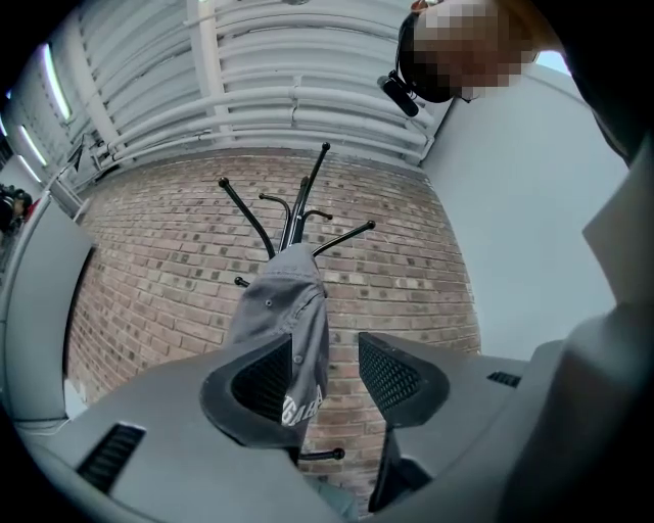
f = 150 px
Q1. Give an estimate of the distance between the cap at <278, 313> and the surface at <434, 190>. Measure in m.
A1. approx. 1.463 m

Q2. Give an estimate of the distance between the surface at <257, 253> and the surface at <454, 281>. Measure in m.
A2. approx. 0.996 m

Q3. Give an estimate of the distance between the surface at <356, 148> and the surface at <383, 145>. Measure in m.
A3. approx. 0.256 m

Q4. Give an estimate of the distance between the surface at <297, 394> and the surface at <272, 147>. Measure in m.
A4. approx. 1.470 m

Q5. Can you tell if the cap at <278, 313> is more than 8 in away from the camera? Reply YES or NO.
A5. NO

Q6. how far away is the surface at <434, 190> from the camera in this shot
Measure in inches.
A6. approx. 42.0 in

